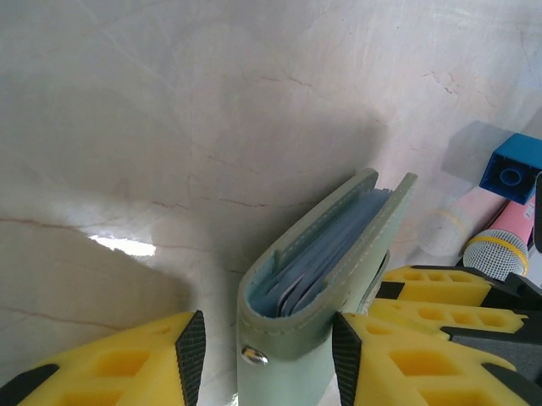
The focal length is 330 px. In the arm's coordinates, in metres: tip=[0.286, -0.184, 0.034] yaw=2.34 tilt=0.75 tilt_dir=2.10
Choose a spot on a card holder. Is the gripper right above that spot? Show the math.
Card holder: pixel (290, 298)
Spot straight below the gripper: (269, 329)
Error right in the picture: about 0.005 m
Error up in the picture: about 0.010 m
Picture right, in the arm's axes = (cos(yaw), sin(yaw)) = (cos(2.34), sin(2.34)) = (-0.696, 0.718)
Picture up, in the arm's axes = (-sin(yaw), cos(yaw)) = (-0.718, -0.696)
Move = error right * picture right + error up * picture up = 0.005 * (-0.696, 0.718) + 0.010 * (-0.718, -0.696) = (-0.011, -0.003) m
New position = tip + move = (0.286, -0.184) + (-0.011, -0.003) = (0.275, -0.187) m
Length of the move = sqrt((-0.011)^2 + (-0.003)^2) = 0.011 m
Lined up (within 0.02 m)? 0.011 < 0.02, so yes
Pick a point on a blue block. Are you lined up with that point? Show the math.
Blue block: pixel (514, 165)
Spot straight below the gripper: (269, 329)
Error right in the picture: about 0.226 m
Error up in the picture: about -0.030 m (as if seen from straight overhead; perspective puts the point's pixel above the landing spot)
Picture right, in the arm's axes = (cos(yaw), sin(yaw)) = (cos(2.34), sin(2.34)) = (-0.696, 0.718)
Picture up, in the arm's axes = (-sin(yaw), cos(yaw)) = (-0.718, -0.696)
Move = error right * picture right + error up * picture up = 0.226 * (-0.696, 0.718) + (-0.030) * (-0.718, -0.696) = (-0.136, 0.183) m
New position = tip + move = (0.286, -0.184) + (-0.136, 0.183) = (0.150, -0.001) m
Length of the move = sqrt((-0.136)^2 + 0.183^2) = 0.228 m
Lined up (within 0.02 m)? 0.228 >= 0.02, so no
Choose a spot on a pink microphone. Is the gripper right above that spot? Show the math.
Pink microphone: pixel (497, 253)
Spot straight below the gripper: (269, 329)
Error right in the picture: about 0.265 m
Error up in the picture: about -0.130 m (as if seen from straight overhead; perspective puts the point's pixel above the landing spot)
Picture right, in the arm's axes = (cos(yaw), sin(yaw)) = (cos(2.34), sin(2.34)) = (-0.696, 0.718)
Picture up, in the arm's axes = (-sin(yaw), cos(yaw)) = (-0.718, -0.696)
Move = error right * picture right + error up * picture up = 0.265 * (-0.696, 0.718) + (-0.130) * (-0.718, -0.696) = (-0.091, 0.281) m
New position = tip + move = (0.286, -0.184) + (-0.091, 0.281) = (0.195, 0.097) m
Length of the move = sqrt((-0.091)^2 + 0.281^2) = 0.295 m
Lined up (within 0.02 m)? 0.295 >= 0.02, so no
